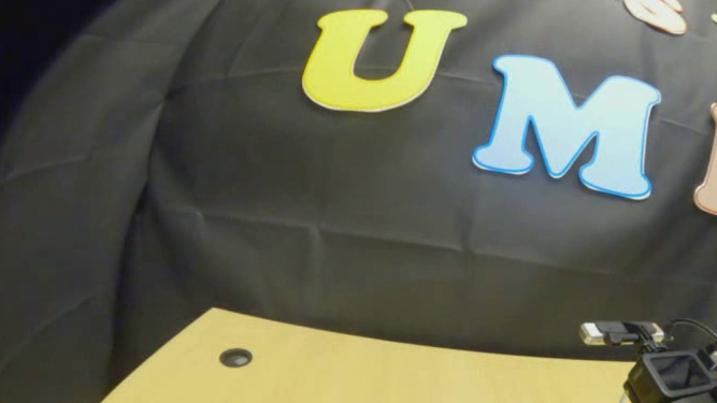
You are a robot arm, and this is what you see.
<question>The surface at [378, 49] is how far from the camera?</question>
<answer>Around 0.806 m.</answer>
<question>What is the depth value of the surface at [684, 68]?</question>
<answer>Around 0.598 m.</answer>
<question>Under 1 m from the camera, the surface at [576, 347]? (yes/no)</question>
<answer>Yes.</answer>
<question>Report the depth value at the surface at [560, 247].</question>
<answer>Around 0.675 m.</answer>
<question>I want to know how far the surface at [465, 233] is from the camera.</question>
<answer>Around 0.736 m.</answer>
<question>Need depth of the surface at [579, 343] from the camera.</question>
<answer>Around 0.641 m.</answer>
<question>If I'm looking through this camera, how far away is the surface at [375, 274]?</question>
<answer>Around 0.782 m.</answer>
